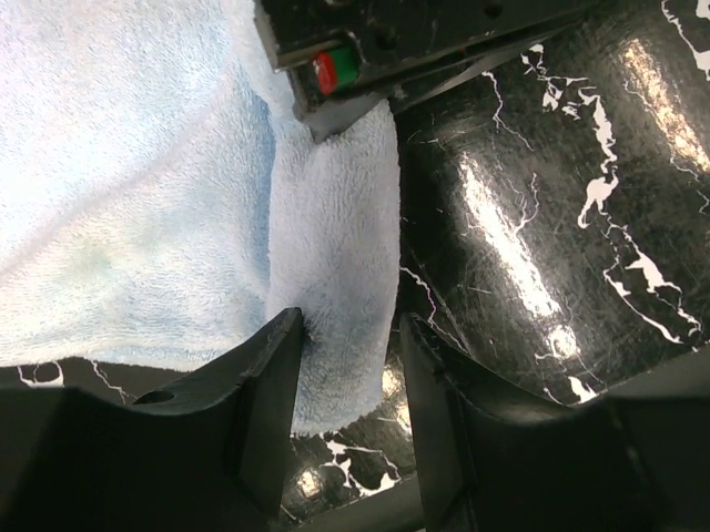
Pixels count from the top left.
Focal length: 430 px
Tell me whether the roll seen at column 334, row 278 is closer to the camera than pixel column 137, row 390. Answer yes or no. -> yes
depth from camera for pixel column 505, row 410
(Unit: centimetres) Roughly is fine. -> 7 centimetres
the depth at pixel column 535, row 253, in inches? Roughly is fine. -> 7 inches
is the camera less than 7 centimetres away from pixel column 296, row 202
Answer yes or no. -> no
